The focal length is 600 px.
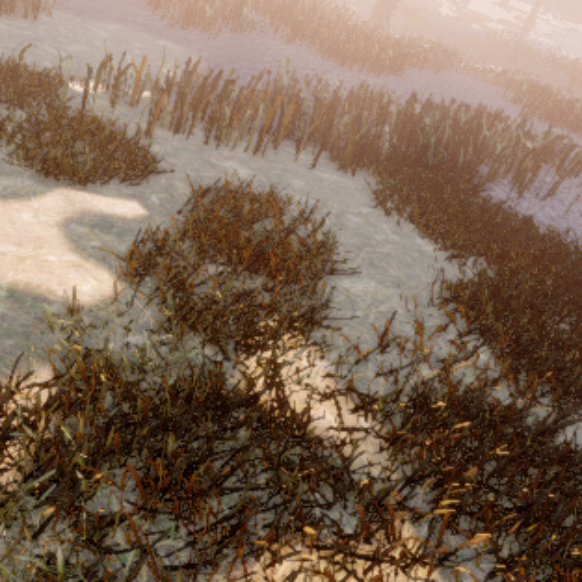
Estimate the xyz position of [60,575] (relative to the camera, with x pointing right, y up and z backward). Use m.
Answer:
(-1.36, -1.68, -3.27)

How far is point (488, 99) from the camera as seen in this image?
31.8 m

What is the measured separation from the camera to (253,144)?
523 inches

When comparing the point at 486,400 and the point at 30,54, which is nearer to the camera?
the point at 486,400

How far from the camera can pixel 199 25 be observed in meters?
23.5

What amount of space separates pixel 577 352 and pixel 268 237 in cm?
456

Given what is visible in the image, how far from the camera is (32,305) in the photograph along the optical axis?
5541 mm

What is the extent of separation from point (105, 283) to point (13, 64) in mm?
7358

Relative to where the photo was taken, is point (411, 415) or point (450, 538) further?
point (411, 415)

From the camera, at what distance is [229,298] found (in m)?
7.01

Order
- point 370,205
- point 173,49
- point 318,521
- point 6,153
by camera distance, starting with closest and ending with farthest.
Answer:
1. point 318,521
2. point 6,153
3. point 370,205
4. point 173,49

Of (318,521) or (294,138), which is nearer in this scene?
(318,521)

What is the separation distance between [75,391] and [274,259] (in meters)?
3.55

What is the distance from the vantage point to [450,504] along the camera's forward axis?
4.99 m

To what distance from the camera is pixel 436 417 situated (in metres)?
5.96

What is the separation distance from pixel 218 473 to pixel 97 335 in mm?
2030

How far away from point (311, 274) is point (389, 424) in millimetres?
2412

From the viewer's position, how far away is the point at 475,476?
5.44 meters

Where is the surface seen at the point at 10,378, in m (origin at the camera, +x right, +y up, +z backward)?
(-2.23, -0.69, -4.37)

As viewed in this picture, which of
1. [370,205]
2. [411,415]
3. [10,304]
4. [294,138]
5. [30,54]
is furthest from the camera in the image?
[294,138]

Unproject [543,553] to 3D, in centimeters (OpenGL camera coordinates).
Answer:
(188, -203, -496)

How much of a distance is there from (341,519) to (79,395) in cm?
225

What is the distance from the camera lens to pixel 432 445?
561cm
